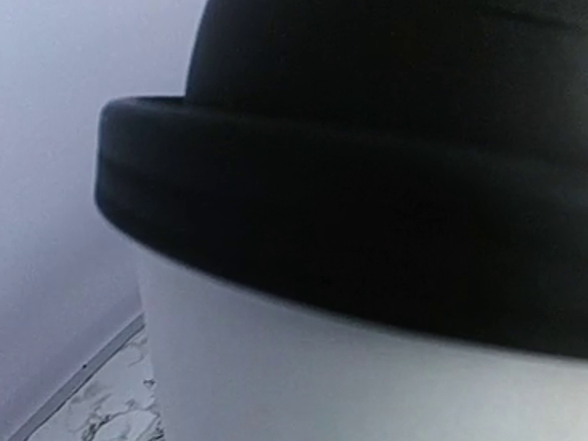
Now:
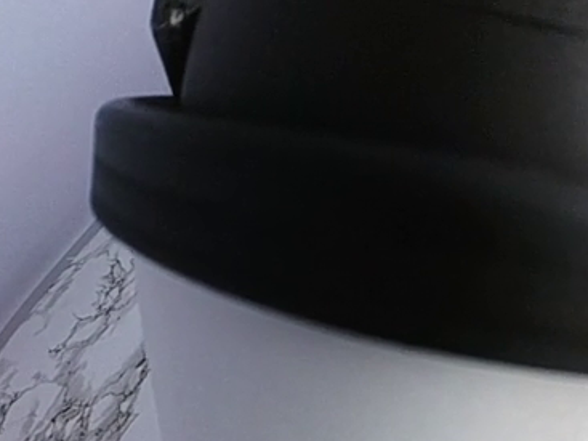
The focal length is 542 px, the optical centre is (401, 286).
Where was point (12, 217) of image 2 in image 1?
[121, 252]
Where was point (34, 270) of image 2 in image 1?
[133, 305]
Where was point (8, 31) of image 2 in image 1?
[142, 79]
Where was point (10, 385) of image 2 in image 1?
[101, 407]
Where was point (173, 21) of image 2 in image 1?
moved
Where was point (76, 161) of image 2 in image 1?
hidden
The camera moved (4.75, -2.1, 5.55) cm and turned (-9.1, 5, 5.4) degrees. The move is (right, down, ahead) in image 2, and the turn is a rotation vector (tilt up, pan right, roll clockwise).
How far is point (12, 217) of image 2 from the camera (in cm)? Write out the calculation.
Match in image 1: (121, 252)
Lens distortion: too large to triangulate
Depth by eye ≈ 52.9 cm
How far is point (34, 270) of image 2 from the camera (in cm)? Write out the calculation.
Match in image 1: (133, 305)
Lens distortion: too large to triangulate
Depth by eye ≈ 58.3 cm
